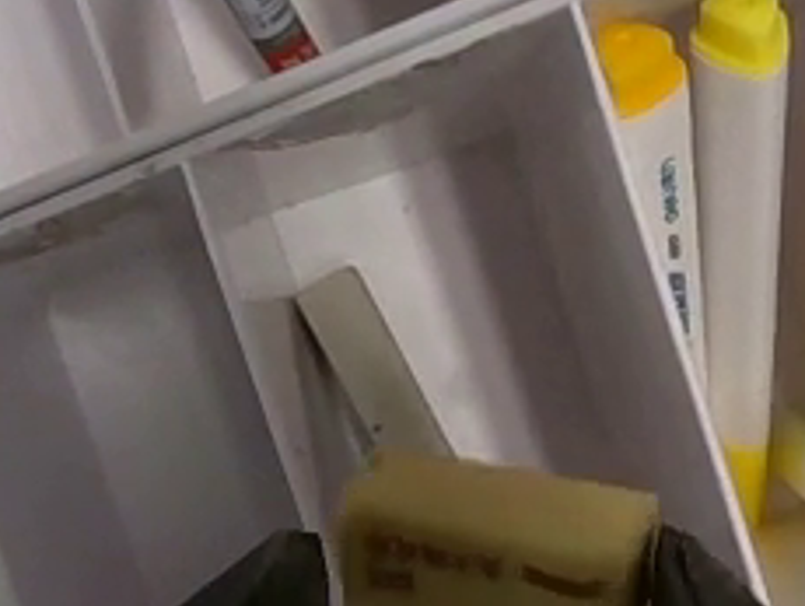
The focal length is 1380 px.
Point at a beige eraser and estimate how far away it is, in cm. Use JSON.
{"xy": [484, 572], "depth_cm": 14.2}
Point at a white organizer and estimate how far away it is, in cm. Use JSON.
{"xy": [26, 92], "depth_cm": 25.6}
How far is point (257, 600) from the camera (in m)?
0.120
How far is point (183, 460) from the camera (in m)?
0.264
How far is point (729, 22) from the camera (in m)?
0.173
